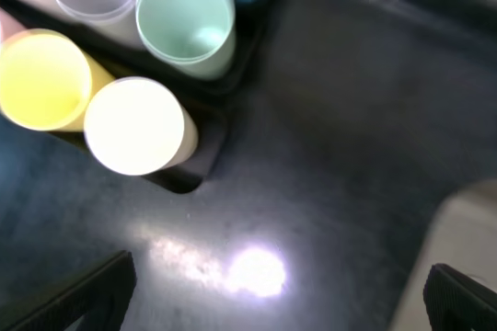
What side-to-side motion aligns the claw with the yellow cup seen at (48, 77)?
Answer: Left by 19.6 cm
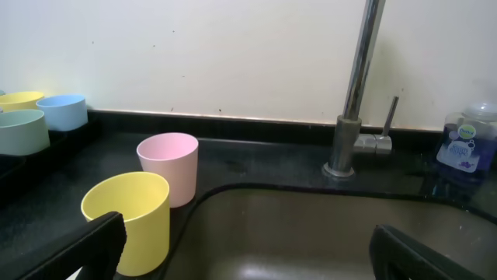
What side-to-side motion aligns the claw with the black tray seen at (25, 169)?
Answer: Left by 32.3 cm
